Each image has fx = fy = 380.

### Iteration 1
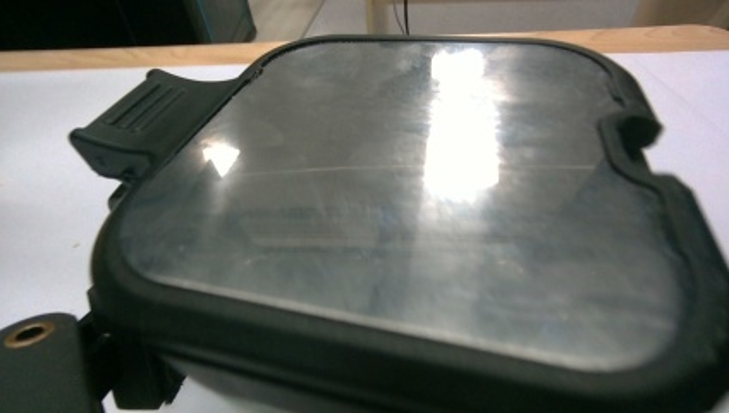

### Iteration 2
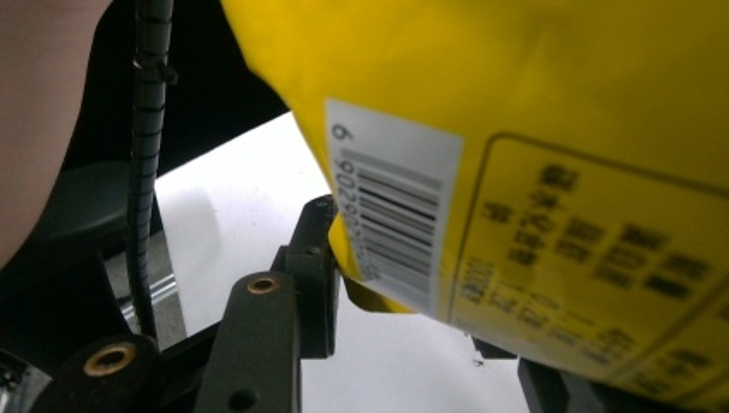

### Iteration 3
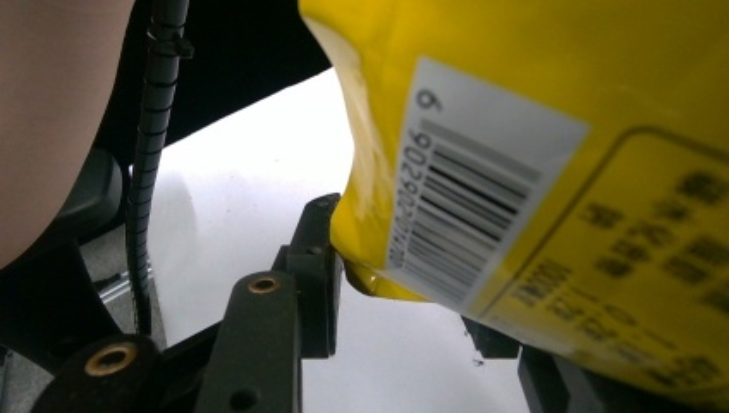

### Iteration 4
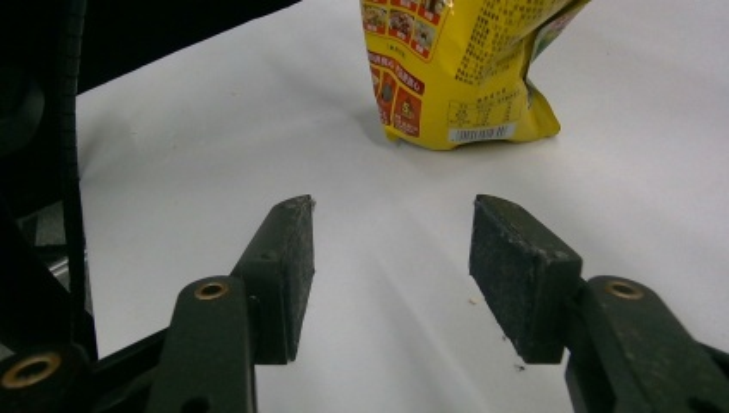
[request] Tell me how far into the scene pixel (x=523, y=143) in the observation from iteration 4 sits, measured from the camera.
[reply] 20.9 cm
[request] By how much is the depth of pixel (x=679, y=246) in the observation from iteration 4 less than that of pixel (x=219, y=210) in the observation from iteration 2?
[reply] 16.0 cm
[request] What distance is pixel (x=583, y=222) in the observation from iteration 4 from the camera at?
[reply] 17.4 cm
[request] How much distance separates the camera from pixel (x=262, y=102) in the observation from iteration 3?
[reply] 39.8 cm
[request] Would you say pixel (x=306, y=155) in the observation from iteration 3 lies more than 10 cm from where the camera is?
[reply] Yes
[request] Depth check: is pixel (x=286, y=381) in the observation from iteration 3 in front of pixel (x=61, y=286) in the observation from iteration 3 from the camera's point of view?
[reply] Yes
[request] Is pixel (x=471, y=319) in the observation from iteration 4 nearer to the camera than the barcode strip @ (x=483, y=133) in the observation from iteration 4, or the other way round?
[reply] Pixel (x=471, y=319) in the observation from iteration 4
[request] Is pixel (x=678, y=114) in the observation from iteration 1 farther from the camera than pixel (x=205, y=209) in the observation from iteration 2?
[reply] No
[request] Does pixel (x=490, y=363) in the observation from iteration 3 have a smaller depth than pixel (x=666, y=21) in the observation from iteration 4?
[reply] Yes
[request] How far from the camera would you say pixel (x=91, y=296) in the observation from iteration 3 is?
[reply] 32.3 cm
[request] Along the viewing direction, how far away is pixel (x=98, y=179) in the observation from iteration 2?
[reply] 26.5 cm
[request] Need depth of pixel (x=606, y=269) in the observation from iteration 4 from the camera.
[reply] 15.8 cm
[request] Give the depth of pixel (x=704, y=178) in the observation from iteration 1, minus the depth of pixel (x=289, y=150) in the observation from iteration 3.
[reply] -17.5 cm
